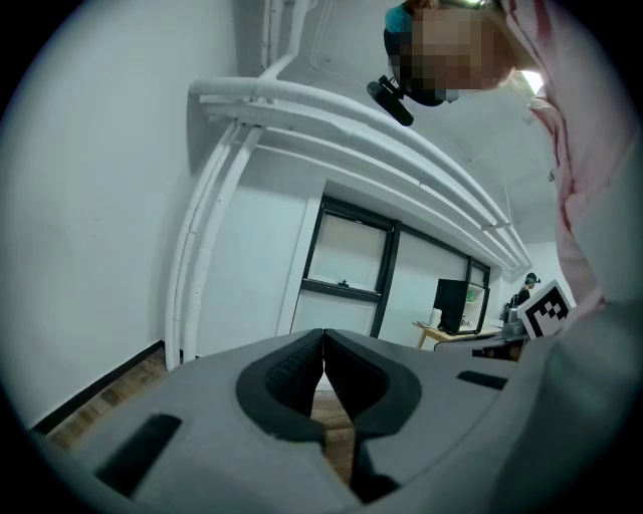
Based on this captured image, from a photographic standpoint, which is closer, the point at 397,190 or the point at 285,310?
the point at 285,310

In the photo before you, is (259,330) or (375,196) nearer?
(259,330)

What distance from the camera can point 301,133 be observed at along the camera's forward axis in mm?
911

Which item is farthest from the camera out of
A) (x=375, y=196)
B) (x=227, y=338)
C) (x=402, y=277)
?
(x=402, y=277)

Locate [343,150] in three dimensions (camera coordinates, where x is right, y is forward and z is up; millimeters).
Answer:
(188, 1105, 890)

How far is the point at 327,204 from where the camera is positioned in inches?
57.43

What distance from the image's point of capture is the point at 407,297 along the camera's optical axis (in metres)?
1.66

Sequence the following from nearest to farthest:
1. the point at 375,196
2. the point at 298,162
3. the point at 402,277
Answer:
the point at 298,162
the point at 375,196
the point at 402,277

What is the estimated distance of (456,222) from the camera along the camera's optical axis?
4.943 feet

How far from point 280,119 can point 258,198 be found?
59.1 cm

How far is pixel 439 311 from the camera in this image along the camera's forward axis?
3.839ft

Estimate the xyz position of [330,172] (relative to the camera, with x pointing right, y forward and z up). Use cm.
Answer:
(8.2, 119.7, 72.5)

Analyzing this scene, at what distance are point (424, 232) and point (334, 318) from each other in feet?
4.98

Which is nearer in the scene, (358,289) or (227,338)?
(227,338)

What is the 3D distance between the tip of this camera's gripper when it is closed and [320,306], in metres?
1.42

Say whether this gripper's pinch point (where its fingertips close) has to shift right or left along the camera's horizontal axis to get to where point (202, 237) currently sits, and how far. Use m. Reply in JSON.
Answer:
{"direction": "left", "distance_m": 0.726}

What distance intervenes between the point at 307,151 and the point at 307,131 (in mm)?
292

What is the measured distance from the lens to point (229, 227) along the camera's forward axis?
1.02m

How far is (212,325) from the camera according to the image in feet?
3.18

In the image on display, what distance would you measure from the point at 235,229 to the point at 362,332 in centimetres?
158.4

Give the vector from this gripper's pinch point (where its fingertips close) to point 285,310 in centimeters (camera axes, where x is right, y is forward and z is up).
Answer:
(-26.6, 98.0, -34.8)

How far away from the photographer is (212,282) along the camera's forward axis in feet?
3.23

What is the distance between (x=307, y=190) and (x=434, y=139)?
188.9 cm

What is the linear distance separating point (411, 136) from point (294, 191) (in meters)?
0.92

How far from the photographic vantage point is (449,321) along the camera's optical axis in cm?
109.1

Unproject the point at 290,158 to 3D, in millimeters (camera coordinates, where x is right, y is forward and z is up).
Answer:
(-247, 1136, 833)

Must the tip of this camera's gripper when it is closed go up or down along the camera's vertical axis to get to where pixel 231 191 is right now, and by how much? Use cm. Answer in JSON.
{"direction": "up", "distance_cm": 48.3}
